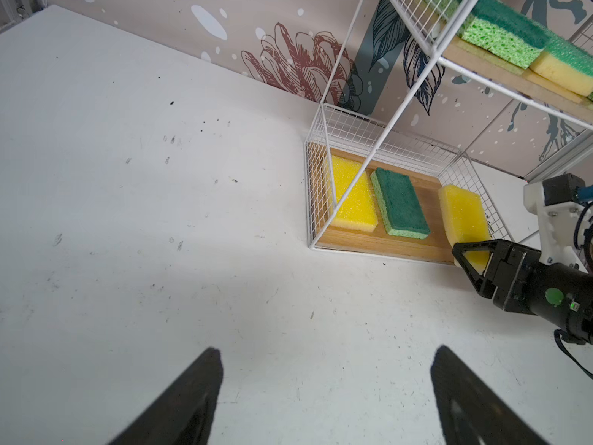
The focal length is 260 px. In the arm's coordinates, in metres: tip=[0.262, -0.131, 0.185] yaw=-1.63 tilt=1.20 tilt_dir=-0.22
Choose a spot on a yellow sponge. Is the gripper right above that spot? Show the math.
Yellow sponge: pixel (462, 209)
Going straight down, the gripper lands at: (243, 407)
Offset right in the image ≈ 0.266 m
Offset up in the image ≈ 0.225 m
Image right, in the arm's axes = (cos(yaw), sin(yaw)) = (cos(-1.63), sin(-1.63)) = (-0.059, -0.998)
Image up, in the arm's axes = (-sin(yaw), cos(yaw)) = (0.998, -0.059)
Move = offset right · image right + offset up · image up = 0.266 · (-0.059, -0.998) + 0.225 · (0.998, -0.059) = (0.209, -0.279) m
Target = tip + move = (0.262, -0.131) + (0.209, -0.279) = (0.471, -0.410) m
Length of the move = √(0.209² + (-0.279)²) = 0.349 m
Lined up (within 0.02 m)? 0.349 ≥ 0.02, so no
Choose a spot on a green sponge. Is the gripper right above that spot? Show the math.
Green sponge: pixel (403, 219)
Going straight down, the gripper lands at: (243, 407)
Offset right in the image ≈ 0.191 m
Offset up in the image ≈ 0.219 m
Image right, in the arm's axes = (cos(yaw), sin(yaw)) = (cos(-1.63), sin(-1.63)) = (-0.059, -0.998)
Image up, in the arm's axes = (-sin(yaw), cos(yaw)) = (0.998, -0.059)
Move = offset right · image right + offset up · image up = 0.191 · (-0.059, -0.998) + 0.219 · (0.998, -0.059) = (0.207, -0.204) m
Target = tip + move = (0.262, -0.131) + (0.207, -0.204) = (0.469, -0.335) m
Length of the move = √(0.207² + (-0.204)²) = 0.291 m
Lined up (within 0.02 m)? 0.291 ≥ 0.02, so no
